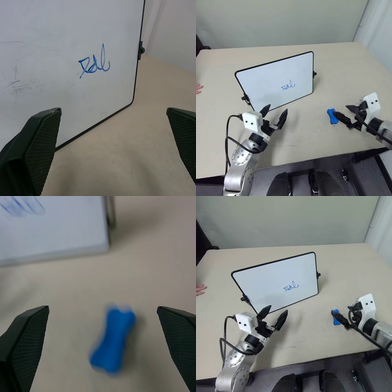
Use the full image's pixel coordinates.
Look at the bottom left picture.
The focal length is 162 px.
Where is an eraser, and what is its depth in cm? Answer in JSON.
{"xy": [112, 337], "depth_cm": 16.6}
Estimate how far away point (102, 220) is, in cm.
24.5
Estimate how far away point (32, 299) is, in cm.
25.5
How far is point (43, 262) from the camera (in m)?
0.30
